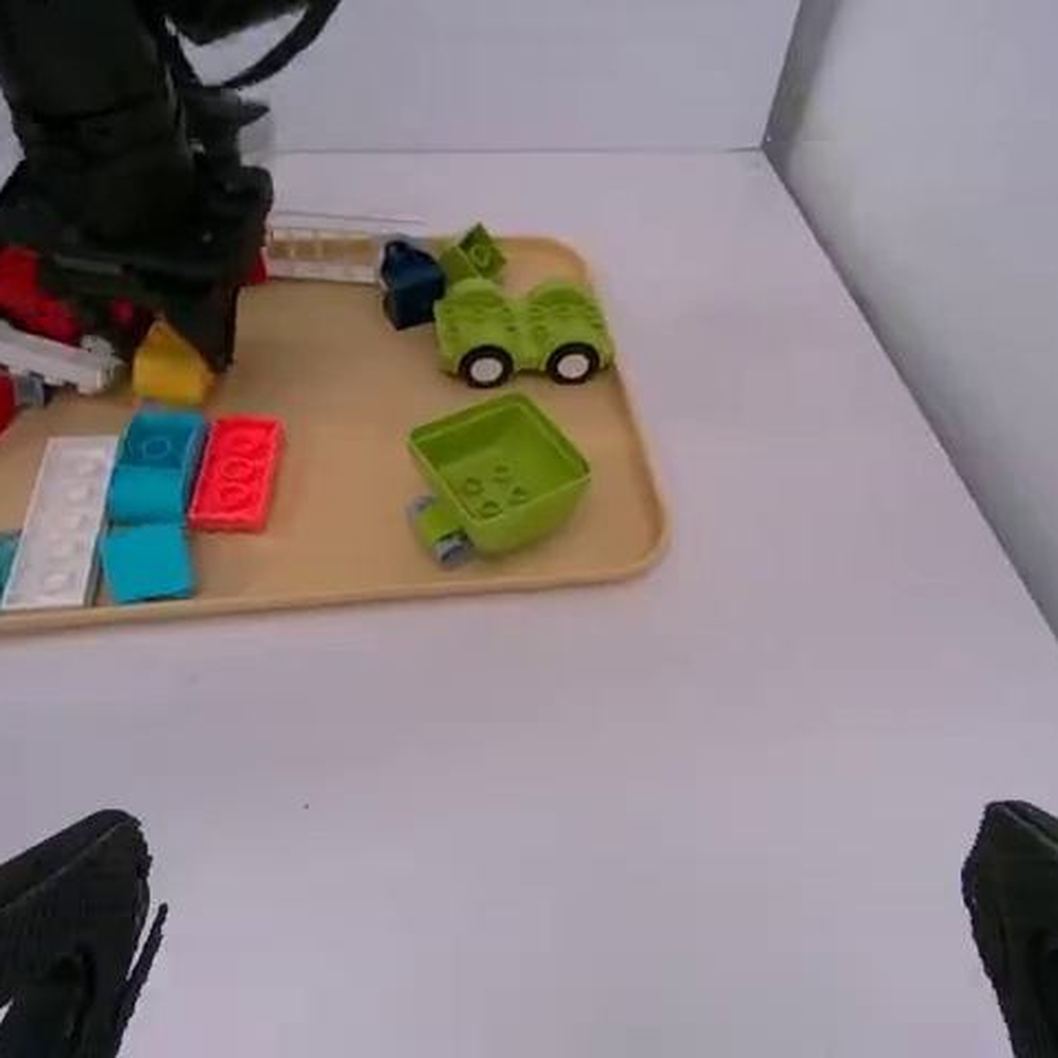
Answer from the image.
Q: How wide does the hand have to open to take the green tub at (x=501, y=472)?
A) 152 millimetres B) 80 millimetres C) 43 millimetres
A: B
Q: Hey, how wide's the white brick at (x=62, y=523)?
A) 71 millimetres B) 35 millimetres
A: B
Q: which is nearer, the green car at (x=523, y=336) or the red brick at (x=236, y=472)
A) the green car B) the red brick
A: B
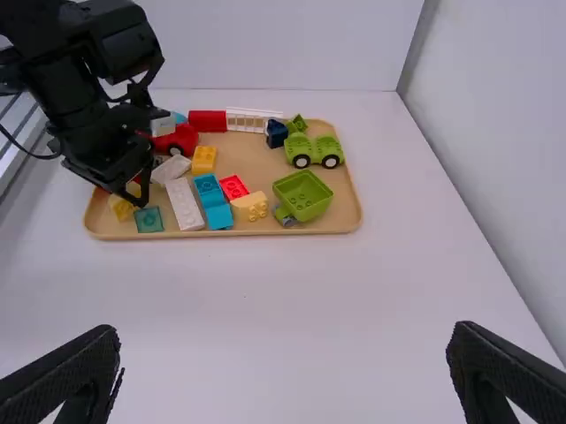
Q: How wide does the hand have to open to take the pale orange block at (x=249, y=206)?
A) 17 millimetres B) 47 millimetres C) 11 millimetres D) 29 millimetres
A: B
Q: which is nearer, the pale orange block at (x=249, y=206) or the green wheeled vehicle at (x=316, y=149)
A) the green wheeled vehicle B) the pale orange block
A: B
